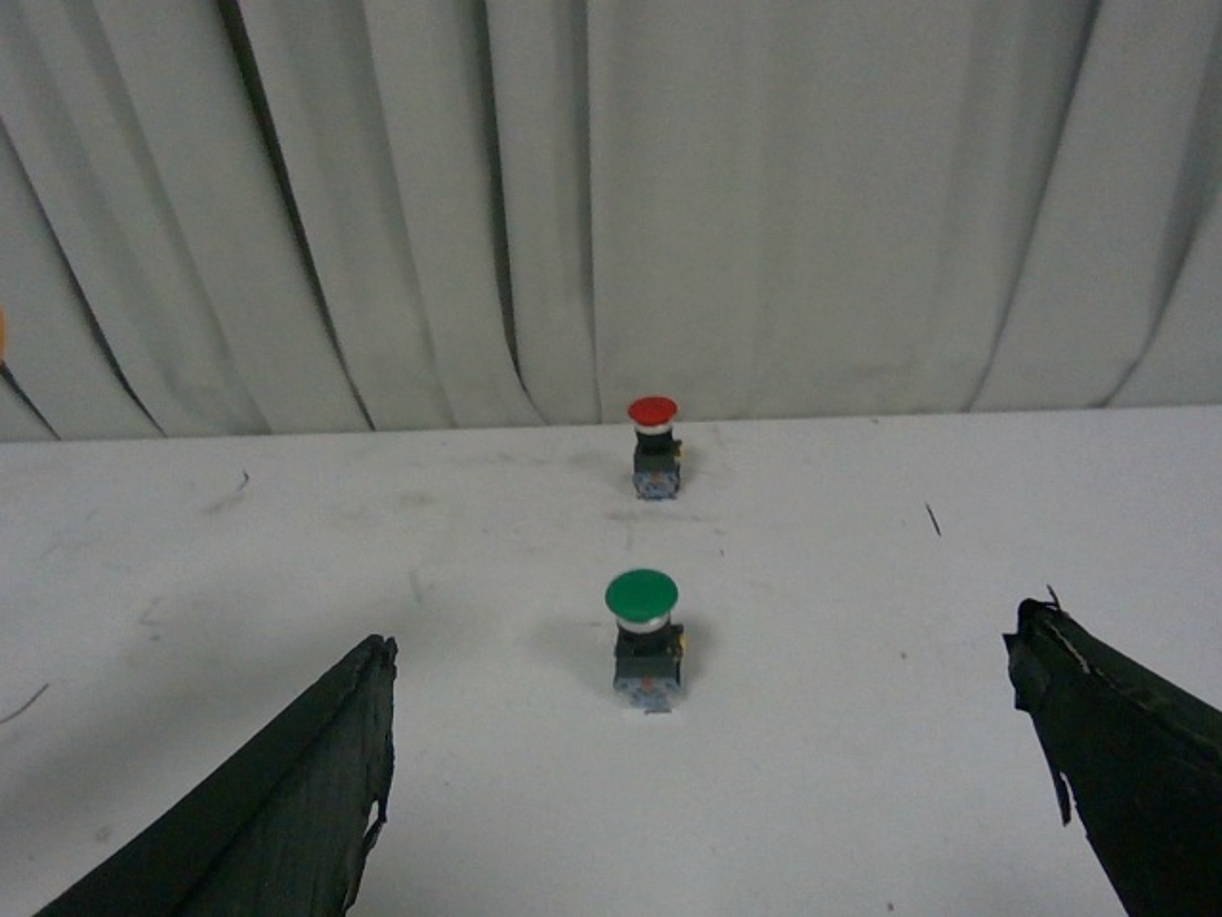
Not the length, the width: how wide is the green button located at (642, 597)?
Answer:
1.5 inches
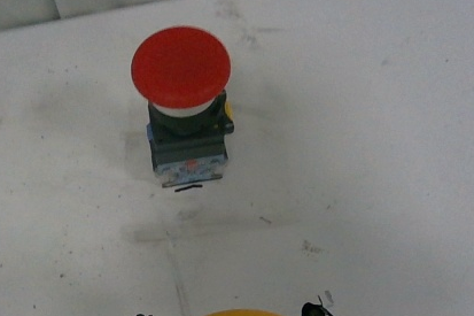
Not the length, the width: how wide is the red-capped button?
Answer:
1.5 inches
